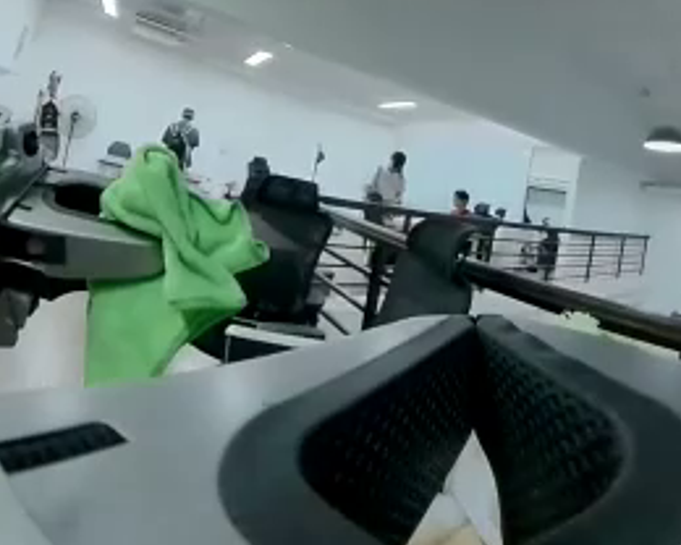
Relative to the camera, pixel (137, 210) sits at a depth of 0.3 meters.
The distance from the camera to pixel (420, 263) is 1.4 meters.
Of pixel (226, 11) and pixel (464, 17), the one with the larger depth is pixel (464, 17).
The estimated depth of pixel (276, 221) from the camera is 2.3 meters.
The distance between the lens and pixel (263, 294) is 2.2 meters.
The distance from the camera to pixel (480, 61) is 3.5 meters.
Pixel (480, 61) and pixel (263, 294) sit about 3.2 meters from each other.
